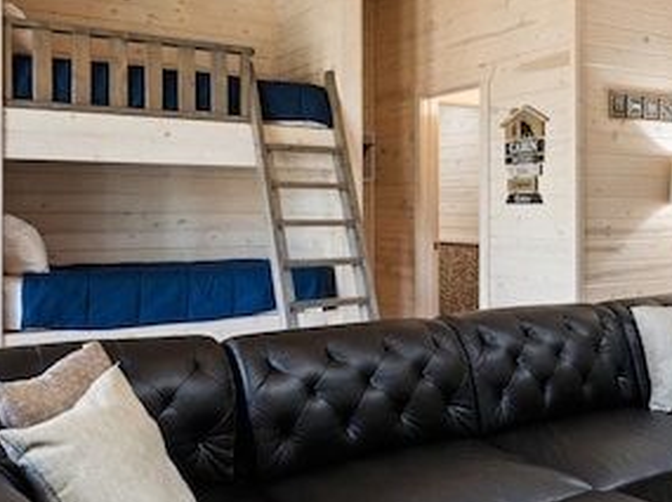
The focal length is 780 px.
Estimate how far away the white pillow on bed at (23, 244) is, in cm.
416.4
